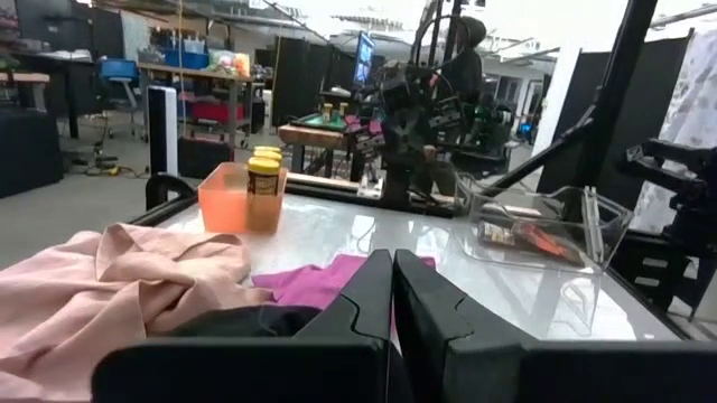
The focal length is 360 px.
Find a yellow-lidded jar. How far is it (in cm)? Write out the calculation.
Location: (264, 168)
Edge pixels: (263, 158), (263, 195)
Span in pixels = 195 - 158 = 37 px
Real span ~ 5.8 cm
Distance from the camera = focal length * real span / span in pixels = 360 * 5.8 / 37 = 56.4 cm
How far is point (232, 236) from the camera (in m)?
0.49
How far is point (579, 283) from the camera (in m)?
0.55
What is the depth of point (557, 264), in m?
0.60
